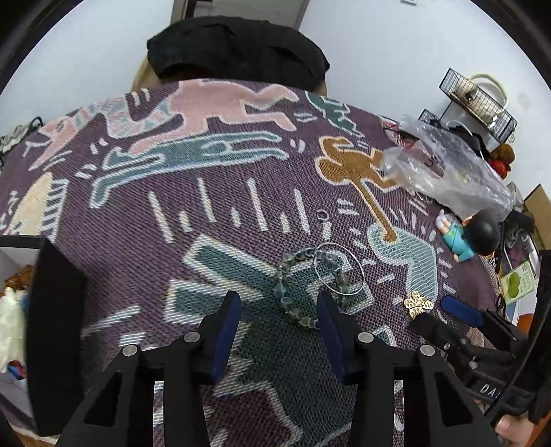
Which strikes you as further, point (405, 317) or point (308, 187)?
point (308, 187)

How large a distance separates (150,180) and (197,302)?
0.13 metres

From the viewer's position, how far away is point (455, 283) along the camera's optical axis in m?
0.20

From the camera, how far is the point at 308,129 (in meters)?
0.31

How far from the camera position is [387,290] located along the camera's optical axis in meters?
0.17

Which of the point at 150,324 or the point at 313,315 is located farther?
the point at 313,315

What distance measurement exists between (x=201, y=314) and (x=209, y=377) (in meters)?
0.07

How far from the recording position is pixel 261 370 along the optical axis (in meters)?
0.11

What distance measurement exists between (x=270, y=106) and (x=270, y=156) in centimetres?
14.1

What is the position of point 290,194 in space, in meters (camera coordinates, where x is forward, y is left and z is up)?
(0.211, -0.015, 0.029)

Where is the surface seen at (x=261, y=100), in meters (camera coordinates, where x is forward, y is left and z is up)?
(0.310, 0.023, 0.202)

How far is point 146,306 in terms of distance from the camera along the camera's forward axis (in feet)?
0.39

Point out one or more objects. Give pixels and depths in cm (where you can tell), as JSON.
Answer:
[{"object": "patterned woven cloth", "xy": [212, 220], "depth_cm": 17.1}, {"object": "dark open box", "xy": [47, 311]}, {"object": "small ring", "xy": [322, 215]}, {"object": "grey-green beaded bracelet", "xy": [292, 294]}, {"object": "thin silver hoop", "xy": [340, 267]}]

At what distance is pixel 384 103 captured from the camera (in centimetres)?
78.8

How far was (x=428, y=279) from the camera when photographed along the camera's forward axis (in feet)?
0.62

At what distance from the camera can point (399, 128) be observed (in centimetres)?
31.7

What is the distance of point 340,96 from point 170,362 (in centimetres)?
126.1

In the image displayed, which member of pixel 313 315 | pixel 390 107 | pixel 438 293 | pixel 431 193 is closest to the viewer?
pixel 313 315
